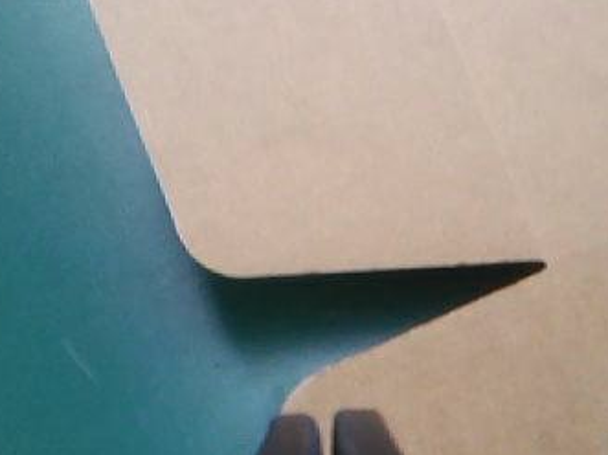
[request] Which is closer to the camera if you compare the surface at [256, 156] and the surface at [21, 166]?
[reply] the surface at [256, 156]
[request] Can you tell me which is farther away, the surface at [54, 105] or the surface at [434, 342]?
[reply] The surface at [54, 105] is the farther one.
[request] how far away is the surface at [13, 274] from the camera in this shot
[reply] The surface at [13, 274] sits about 12.2 inches away.
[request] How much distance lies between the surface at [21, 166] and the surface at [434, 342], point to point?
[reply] It comes to 6.7 inches.
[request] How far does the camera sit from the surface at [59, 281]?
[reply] About 12.1 inches.
